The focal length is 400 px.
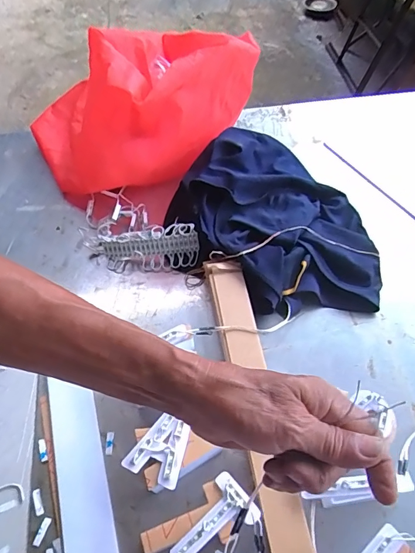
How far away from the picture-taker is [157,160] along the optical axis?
2.113ft

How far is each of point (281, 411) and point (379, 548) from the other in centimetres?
21.3

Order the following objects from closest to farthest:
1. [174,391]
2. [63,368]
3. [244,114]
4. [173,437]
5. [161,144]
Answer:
[174,391], [63,368], [173,437], [161,144], [244,114]

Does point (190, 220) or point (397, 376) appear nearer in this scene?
point (397, 376)

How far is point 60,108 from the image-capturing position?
0.710 m

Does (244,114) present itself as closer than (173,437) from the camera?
No

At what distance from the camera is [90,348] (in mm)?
283

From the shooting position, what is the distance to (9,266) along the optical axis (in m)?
0.307

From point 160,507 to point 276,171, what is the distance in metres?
0.470

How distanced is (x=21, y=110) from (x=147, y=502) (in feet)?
7.067

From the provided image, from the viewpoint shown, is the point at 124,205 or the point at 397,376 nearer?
the point at 397,376

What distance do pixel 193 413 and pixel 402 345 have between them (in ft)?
1.145

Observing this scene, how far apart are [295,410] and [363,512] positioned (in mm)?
242

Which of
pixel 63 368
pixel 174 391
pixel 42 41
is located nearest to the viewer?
pixel 174 391

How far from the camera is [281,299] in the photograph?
0.514 metres

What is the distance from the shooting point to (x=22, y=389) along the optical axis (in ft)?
1.574

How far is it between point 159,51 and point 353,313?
1.509 feet

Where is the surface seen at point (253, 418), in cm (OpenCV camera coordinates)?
(2.8, 8.7, 24.3)

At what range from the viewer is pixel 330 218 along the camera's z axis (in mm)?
614

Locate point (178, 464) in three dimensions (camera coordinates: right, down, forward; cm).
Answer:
(-2.8, 18.6, 38.9)

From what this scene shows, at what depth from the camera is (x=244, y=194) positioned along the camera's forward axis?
590 millimetres

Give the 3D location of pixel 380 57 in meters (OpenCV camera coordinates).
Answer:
(1.006, -1.267, 2.371)

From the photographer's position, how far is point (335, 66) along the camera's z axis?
8.325 feet
